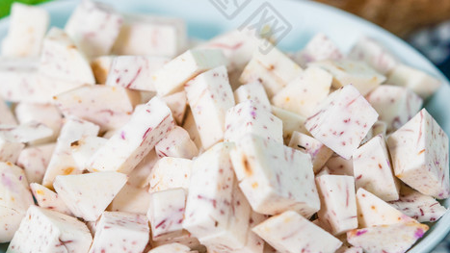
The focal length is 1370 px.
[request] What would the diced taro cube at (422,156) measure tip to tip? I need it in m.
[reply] Around 0.023 meters
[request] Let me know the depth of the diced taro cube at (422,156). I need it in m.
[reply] Around 0.356 meters
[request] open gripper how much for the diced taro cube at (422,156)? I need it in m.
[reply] Around 0.015 meters
